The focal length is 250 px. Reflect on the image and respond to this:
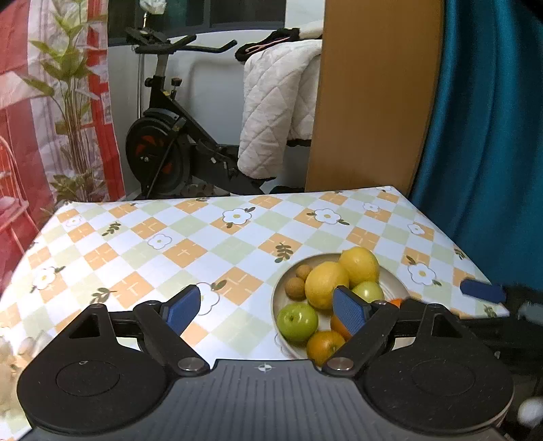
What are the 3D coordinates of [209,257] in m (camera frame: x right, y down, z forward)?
(-0.091, 0.045, 0.404)

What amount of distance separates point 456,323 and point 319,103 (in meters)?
0.667

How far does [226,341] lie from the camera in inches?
11.32

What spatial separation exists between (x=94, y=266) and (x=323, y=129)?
0.639 metres

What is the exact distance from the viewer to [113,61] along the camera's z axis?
3.426 ft

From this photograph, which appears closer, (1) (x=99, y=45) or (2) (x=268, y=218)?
(2) (x=268, y=218)

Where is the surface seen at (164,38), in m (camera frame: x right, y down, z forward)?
(-0.523, -0.988, 0.957)

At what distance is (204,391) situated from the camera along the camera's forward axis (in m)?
0.050

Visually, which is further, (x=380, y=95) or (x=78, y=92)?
(x=78, y=92)

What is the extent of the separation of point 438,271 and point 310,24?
910 millimetres

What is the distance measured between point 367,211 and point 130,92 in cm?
154.0

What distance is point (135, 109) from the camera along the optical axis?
1351 mm

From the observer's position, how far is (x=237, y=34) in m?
1.025

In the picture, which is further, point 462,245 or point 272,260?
point 462,245

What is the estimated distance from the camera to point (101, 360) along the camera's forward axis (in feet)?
0.175

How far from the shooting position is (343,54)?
51.4 centimetres

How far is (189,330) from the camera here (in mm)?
294
